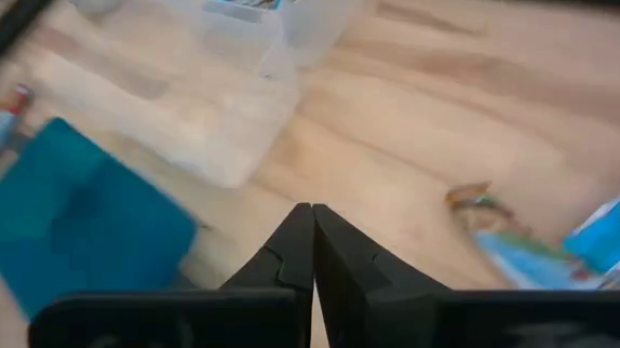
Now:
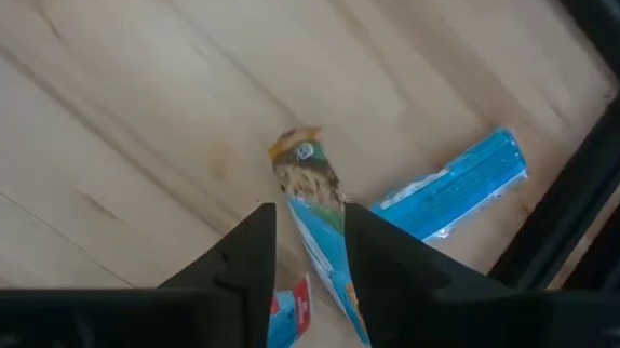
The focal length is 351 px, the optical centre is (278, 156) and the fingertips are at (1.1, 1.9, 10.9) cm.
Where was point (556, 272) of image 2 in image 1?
out of view
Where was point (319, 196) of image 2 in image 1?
[498, 226]
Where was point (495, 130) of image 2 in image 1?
out of view
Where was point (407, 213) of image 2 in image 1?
[605, 231]
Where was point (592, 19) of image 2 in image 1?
out of view
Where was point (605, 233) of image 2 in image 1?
out of view
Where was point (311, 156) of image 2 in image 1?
[482, 199]
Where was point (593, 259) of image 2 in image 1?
out of view
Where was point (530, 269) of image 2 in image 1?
out of view
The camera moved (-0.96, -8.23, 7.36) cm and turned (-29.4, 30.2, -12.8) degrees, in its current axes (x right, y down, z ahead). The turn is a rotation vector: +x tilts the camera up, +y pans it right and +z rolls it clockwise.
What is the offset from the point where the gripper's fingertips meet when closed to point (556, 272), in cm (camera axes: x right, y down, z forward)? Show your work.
Match in image 1: out of view, so can't triangulate
Depth by eye ≈ 22.4 cm
Right of the camera ≈ 18.0 cm
Down from the camera ≈ 7.5 cm
From the fingertips = (right, down, depth) − fingertips = (18.0, 7.5, 22.4) − (1.1, 1.9, 10.9) = (16.9, 5.6, 11.5) cm
Would closing now pinch that exact spot? no
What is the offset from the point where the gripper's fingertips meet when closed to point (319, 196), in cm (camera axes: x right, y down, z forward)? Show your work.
Match in image 1: (498, 226)
Lens distortion: small
Corrected for the turn = (498, 226) rotated by (29.4, -30.2, 12.8) degrees = (290, 64)
Shift in y = 64 − 196 = -132 px
Pixels from centre = 64 − 156 = -92 px
Depth = (focal length × move down − pixels from centre × move ahead) ÷ shift = (351 × (-8.23) − (-92) × 7.36) ÷ (-132) = (-2888.73 − (-677.12)) ÷ (-132) = -2211.61 ÷ (-132) = 16.8 cm
Right of the camera = (x − centre x) × depth ÷ focal length = (319 − 278) × 16.8 ÷ 351 = 2.0 cm
Down from the camera = (y − centre y) × depth ÷ focal length = (196 − 156) × 16.8 ÷ 351 = 1.9 cm
From the fingertips = (right, down, depth) − fingertips = (2.0, 1.9, 16.8) − (1.1, 1.9, 10.9) = (0.9, 0.0, 5.9) cm
Would closing now pinch that exact spot? no
